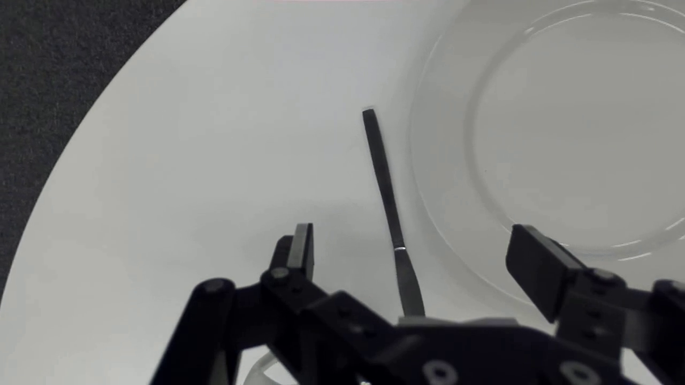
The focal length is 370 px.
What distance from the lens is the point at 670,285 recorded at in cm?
10.6

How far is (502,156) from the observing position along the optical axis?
0.892ft

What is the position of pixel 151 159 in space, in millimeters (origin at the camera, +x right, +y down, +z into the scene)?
(-168, -30, 332)

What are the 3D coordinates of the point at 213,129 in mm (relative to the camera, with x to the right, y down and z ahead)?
(-107, -55, 319)

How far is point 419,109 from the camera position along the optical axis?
0.262 metres

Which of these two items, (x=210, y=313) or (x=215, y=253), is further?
(x=215, y=253)

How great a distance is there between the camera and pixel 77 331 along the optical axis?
363 mm

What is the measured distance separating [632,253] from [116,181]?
1.391ft

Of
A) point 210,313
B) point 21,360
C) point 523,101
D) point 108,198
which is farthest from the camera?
point 21,360

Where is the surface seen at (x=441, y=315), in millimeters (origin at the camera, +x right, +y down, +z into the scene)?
(84, 99, 294)

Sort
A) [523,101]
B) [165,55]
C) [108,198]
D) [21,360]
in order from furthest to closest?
[21,360] > [108,198] > [165,55] > [523,101]

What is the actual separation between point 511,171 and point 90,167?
1.213 feet

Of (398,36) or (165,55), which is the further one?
(165,55)

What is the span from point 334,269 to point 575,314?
22.9cm

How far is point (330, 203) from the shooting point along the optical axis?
304 millimetres

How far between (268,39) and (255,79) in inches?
1.35

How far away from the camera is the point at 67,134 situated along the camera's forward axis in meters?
1.351

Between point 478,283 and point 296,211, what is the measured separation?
15.7cm

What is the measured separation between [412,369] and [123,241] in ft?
1.144

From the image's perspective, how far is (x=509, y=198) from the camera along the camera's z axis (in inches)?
10.75

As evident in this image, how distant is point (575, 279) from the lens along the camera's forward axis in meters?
0.113

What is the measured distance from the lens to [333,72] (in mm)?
296

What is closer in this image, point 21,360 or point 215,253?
point 215,253
